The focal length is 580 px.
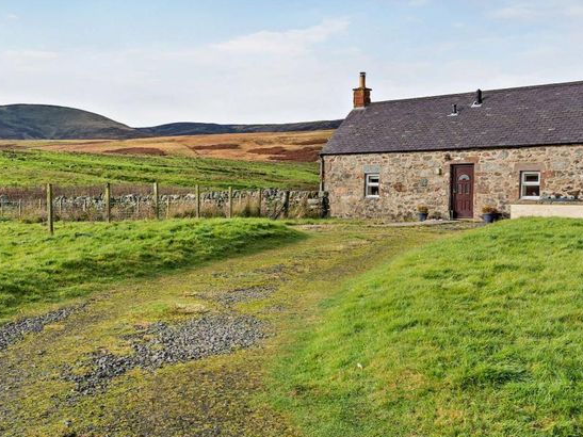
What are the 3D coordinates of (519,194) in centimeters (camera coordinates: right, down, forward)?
(981, -103, 2586)

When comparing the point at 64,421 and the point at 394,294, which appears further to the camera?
the point at 394,294

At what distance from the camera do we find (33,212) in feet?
80.4

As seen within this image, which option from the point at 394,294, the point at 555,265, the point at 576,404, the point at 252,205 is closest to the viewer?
the point at 576,404

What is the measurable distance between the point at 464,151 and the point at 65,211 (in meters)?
18.3

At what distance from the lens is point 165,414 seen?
5448mm

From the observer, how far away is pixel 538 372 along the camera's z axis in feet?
18.7

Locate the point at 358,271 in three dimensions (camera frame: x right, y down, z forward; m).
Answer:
(1.46, 1.16, 12.82)

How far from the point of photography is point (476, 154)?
26690 mm

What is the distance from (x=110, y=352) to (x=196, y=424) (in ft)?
8.18

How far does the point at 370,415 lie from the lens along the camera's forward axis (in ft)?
17.7

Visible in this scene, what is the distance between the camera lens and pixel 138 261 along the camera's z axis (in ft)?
43.8

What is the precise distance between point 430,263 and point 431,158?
1726 cm

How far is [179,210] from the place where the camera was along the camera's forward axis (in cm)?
2416

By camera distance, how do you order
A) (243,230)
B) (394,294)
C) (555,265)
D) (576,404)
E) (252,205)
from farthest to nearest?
(252,205) → (243,230) → (555,265) → (394,294) → (576,404)

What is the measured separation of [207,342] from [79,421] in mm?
2565

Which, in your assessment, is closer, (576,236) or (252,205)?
(576,236)

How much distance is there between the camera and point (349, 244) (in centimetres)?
1756

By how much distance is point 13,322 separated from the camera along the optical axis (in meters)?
8.85

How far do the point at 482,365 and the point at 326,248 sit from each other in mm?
10763

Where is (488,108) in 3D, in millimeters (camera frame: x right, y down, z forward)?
(9455, -5315, 28729)

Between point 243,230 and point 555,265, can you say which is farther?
point 243,230

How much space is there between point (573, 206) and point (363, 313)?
48.7 ft
